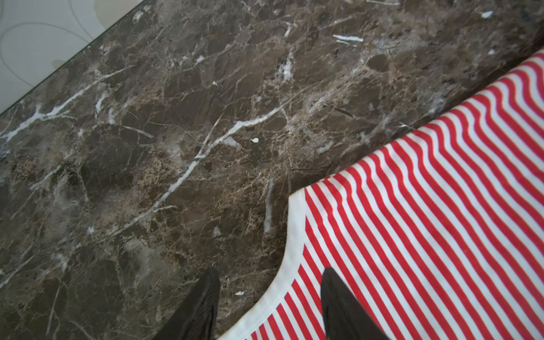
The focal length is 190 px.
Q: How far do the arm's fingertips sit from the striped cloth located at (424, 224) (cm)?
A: 12.1
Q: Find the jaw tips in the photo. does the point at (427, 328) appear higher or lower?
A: lower
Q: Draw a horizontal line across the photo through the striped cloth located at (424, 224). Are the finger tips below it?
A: yes
